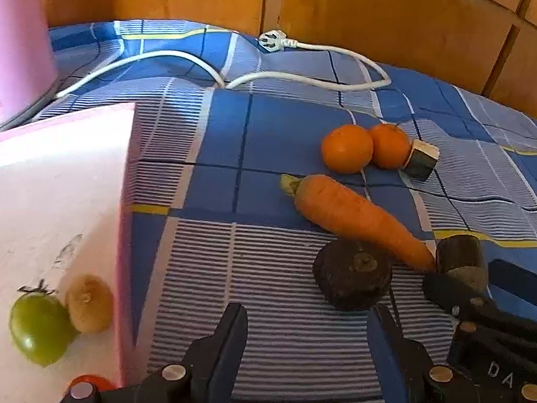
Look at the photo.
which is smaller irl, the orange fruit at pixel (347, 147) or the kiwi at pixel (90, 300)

The kiwi.

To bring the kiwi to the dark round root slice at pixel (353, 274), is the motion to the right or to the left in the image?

Right.

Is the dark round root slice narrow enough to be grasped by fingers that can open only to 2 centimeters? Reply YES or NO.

NO.

